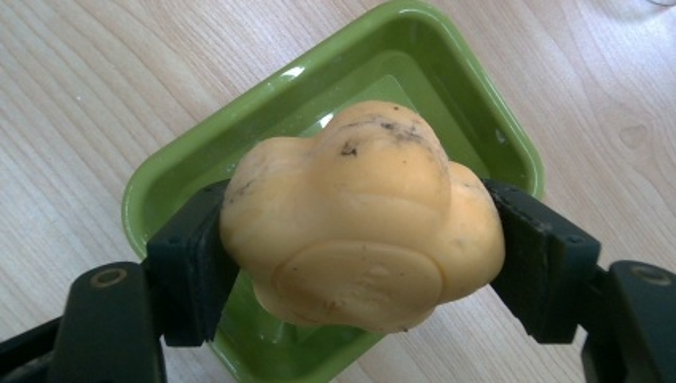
Estimate the real-world distance between the green soap dish @ x=445, y=88 and the point at x=654, y=18. -> 13 cm
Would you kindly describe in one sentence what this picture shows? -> A black two-fingered gripper is holding a lumpy, flower-shaped, yellow-orange object that looks like soap, with a few dark marks, over a green rectangular dish on a light wood-grain surface.
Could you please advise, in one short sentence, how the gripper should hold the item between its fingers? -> Please grip it gently but firmly from both sides so that it doesn't slip or get dented.
What's the depth to the point at x=55, y=221? -> 14 cm
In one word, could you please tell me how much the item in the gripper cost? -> Unknown
In this picture, how far from the camera is the point at x=166, y=355? -> 14 cm
Estimate the camera's range to the green soap dish @ x=445, y=88. -> 14 cm
